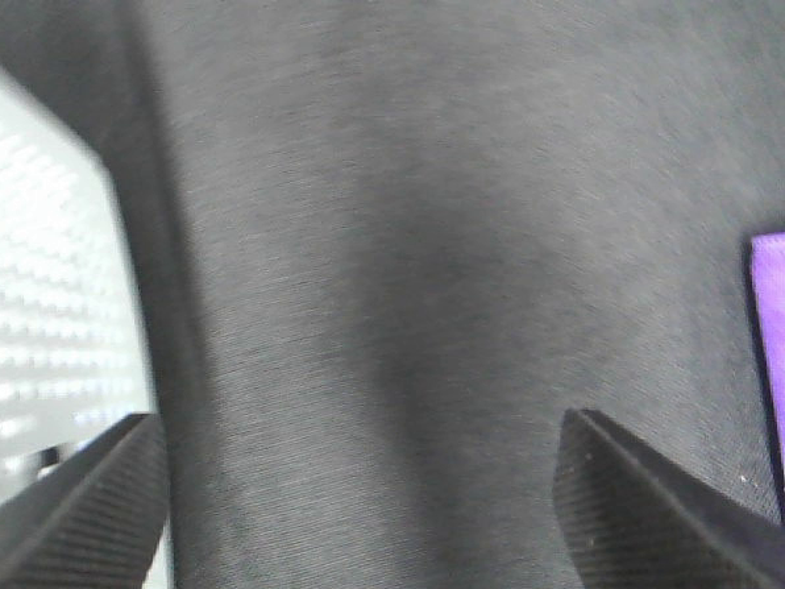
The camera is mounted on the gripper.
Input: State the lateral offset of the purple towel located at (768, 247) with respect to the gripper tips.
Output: right 186mm
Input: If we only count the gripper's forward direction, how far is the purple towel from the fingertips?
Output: 178mm
